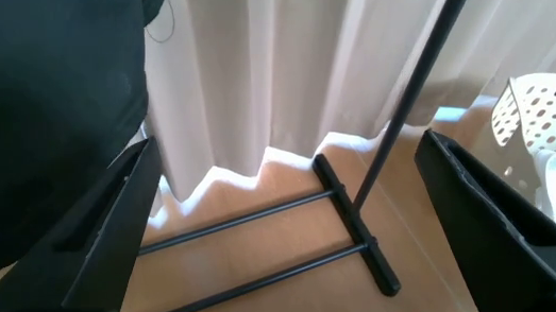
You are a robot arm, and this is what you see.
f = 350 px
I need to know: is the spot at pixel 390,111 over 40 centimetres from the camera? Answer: Yes
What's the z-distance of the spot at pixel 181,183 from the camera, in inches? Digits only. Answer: 33.4
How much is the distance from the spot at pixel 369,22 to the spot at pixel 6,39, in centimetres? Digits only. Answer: 75.1
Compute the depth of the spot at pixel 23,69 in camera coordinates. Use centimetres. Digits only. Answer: 18.4
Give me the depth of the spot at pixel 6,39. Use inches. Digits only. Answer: 6.8
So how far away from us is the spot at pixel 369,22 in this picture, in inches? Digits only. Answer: 31.3
